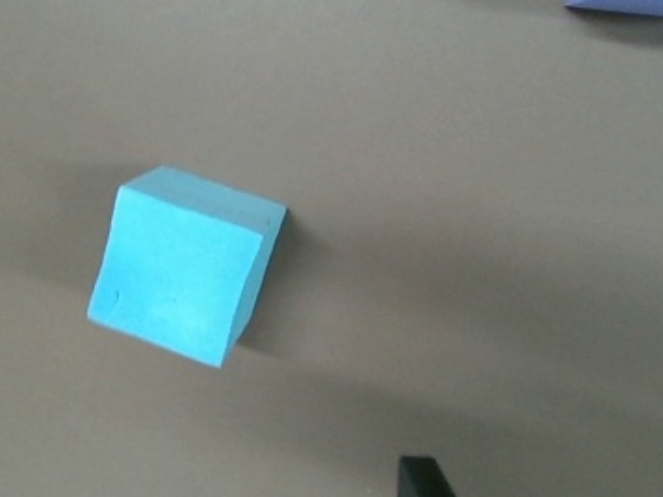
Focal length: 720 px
Need depth of the surface at column 528, row 175 from the camera. Give it in m.
0.322 m
Give me the depth of the surface at column 571, row 178. Give it in m.
0.320 m
Can you tell how far the surface at column 656, row 458 is from the camera? Give it in m.
0.345 m
Tell me the distance from the camera to the surface at column 52, row 264. Give it in m.
0.357 m
Under 0.24 m from the camera, the surface at column 290, row 267?
no
How far does the surface at column 197, row 91 lie from the point of view of this shot? Give it in m.
0.328 m
How far back from the lens is the surface at column 134, row 267? Give it in m.
0.286 m
